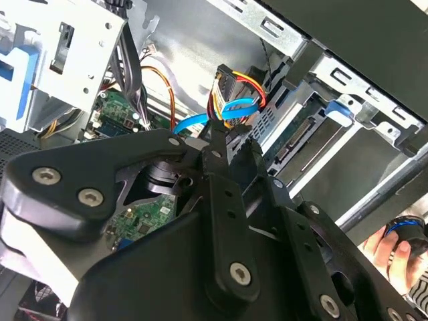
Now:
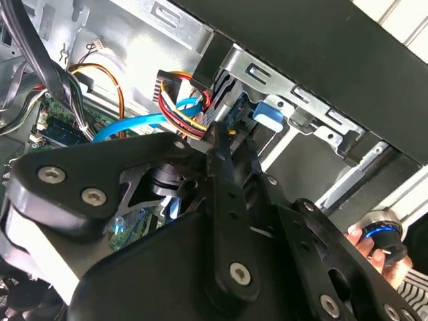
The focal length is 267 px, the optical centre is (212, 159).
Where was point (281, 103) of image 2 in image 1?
[352, 101]
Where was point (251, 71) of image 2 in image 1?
[335, 74]
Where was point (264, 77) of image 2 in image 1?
[345, 80]
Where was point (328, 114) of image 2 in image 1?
[394, 110]
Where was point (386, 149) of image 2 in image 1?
out of view
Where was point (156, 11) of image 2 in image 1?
[264, 23]
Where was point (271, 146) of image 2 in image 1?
[335, 139]
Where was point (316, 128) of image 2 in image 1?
[376, 124]
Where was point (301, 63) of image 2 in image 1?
[380, 67]
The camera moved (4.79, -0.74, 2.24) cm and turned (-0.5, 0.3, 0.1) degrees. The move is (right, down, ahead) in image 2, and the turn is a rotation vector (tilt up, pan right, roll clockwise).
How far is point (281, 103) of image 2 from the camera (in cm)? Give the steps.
Match in image 1: (352, 101)
Lens distortion: small
Corrected for the turn = (352, 101) rotated by (0.5, -0.3, -0.1) degrees = (350, 98)
Shift in x = 350 − 281 = 69 px
Pixels from centre = 350 − 212 = 138 px
Depth = (focal length × move right − pixels from centre × move ahead) / shift = (267 × 4.79 − 138 × 2.24) / 69 = (1278.93 − 309.12) / 69 = 969.81 / 69 = 14.1 cm
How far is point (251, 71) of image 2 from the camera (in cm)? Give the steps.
Match in image 1: (335, 74)
Lens distortion: small
Corrected for the turn = (335, 74) rotated by (0.5, -0.3, -0.1) degrees = (334, 71)
Shift in x = 334 − 251 = 83 px
Pixels from centre = 334 − 212 = 122 px
Depth = (focal length × move right − pixels from centre × move ahead) / shift = (267 × 4.79 − 122 × 2.24) / 83 = (1278.93 − 273.28) / 83 = 1005.65 / 83 = 12.1 cm
